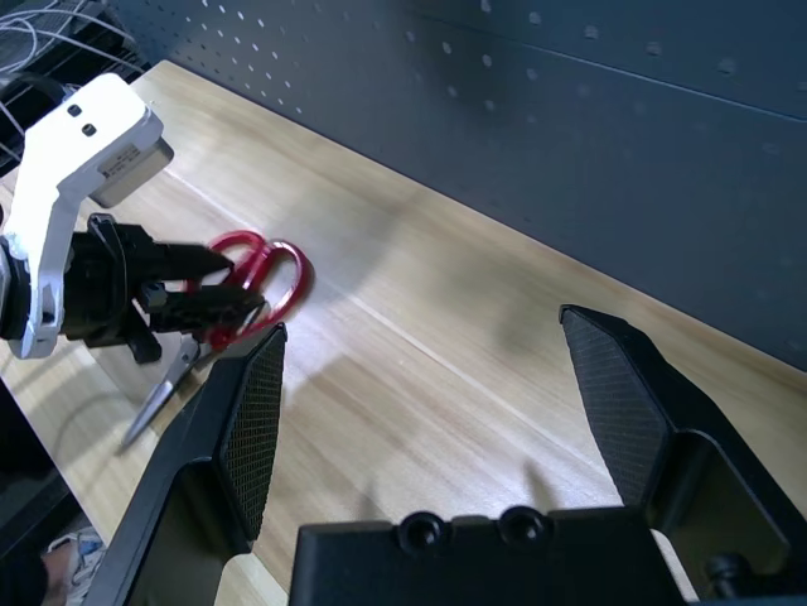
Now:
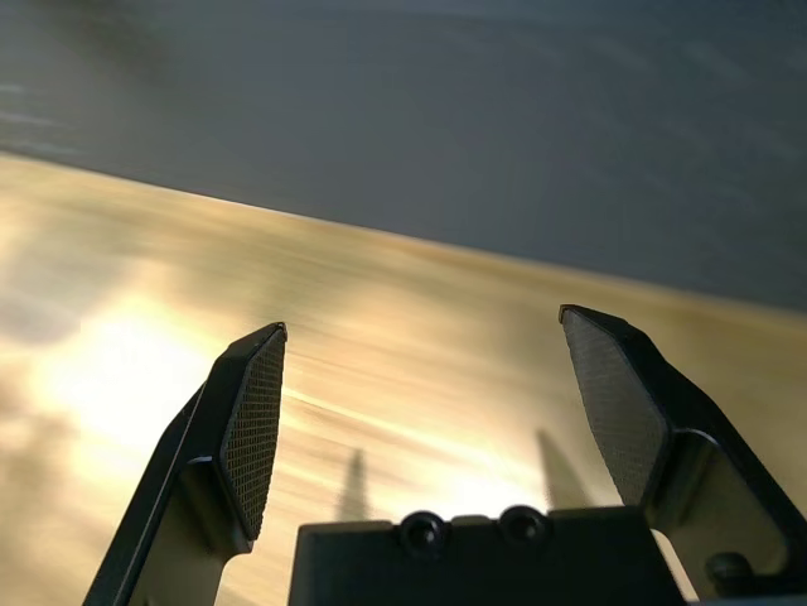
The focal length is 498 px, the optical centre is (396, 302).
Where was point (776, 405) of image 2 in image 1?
out of view
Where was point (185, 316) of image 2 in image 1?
[423, 326]
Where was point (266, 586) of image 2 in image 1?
hidden
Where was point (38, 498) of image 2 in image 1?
[290, 450]
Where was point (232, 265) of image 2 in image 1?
[469, 290]
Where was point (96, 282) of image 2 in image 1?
[347, 273]
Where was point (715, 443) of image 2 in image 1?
on the gripper
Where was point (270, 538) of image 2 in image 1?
hidden
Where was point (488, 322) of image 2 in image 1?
hidden
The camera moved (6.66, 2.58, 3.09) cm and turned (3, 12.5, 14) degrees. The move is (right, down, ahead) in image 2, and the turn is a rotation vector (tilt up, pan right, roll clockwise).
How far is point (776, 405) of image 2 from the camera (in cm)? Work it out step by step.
Match in image 1: out of view, so can't triangulate
Estimated depth ≈ 19.9 cm
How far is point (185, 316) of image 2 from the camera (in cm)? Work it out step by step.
Match in image 1: (423, 326)
Lens distortion: small
Corrected for the turn = (423, 326) rotated by (-3, -12.5, -14) degrees = (323, 358)
Parallax in x = 323 − 185 = 138 px
Pixels from centre = 323 − 396 = -73 px
Depth = (focal length × move right − pixels from centre × move ahead) ÷ parallax = (498 × 6.66 − (-73) × 3.09) ÷ 138 = (3316.68 − (-225.57)) ÷ 138 = 3542.25 ÷ 138 = 25.7 cm
